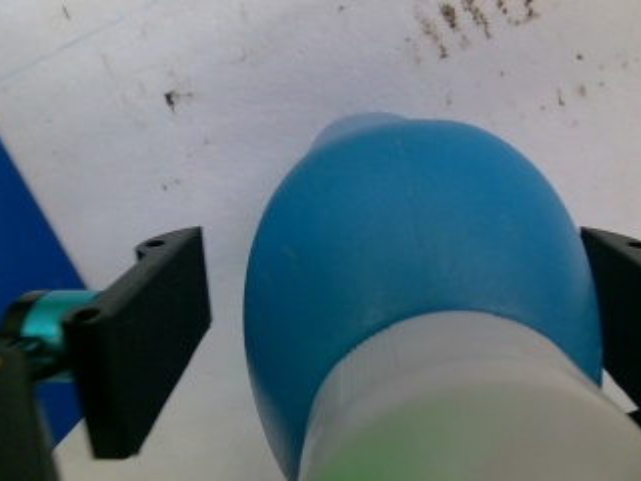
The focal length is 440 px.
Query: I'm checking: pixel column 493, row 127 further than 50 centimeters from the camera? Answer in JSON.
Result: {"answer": false}
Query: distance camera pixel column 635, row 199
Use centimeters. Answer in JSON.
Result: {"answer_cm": 21}
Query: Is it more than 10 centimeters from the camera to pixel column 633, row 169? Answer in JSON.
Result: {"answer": true}
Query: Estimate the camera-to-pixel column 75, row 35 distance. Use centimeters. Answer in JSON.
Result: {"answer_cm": 21}
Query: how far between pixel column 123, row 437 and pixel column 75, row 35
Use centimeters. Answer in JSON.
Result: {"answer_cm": 20}
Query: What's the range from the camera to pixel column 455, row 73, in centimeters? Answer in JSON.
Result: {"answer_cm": 20}
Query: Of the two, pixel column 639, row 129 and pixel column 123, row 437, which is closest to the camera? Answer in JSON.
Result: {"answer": "pixel column 123, row 437"}
